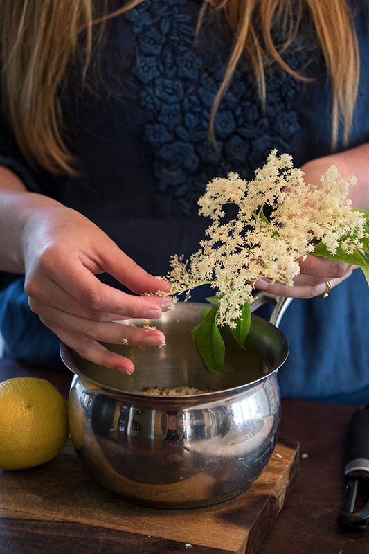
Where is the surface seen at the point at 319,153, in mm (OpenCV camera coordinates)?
(201, -184, 884)

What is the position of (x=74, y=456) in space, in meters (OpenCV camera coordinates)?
(-0.13, 0.21, 0.69)

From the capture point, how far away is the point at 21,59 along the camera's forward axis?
2.97 feet

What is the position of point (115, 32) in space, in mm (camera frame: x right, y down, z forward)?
(-101, -360, 875)

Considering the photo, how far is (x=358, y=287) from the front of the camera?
0.95 meters

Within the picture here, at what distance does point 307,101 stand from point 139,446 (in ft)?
1.83

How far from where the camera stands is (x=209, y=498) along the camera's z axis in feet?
1.93

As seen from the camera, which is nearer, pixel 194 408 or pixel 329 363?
pixel 194 408

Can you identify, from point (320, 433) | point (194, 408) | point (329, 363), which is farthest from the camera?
point (329, 363)

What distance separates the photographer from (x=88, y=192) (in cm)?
95

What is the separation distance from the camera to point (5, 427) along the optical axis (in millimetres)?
623

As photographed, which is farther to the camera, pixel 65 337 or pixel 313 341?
pixel 313 341

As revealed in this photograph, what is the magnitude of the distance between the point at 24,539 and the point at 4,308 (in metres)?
0.48

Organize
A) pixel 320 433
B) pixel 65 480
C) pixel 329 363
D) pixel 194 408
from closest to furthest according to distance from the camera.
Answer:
pixel 194 408
pixel 65 480
pixel 320 433
pixel 329 363

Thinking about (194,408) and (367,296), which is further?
(367,296)

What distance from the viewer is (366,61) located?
868 mm

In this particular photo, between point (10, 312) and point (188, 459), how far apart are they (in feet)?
1.70

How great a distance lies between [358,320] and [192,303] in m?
0.36

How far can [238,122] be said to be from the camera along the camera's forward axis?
89 cm

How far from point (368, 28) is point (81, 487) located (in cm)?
73

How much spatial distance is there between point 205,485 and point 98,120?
58 centimetres

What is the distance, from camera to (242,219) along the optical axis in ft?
2.00

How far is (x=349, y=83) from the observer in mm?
842
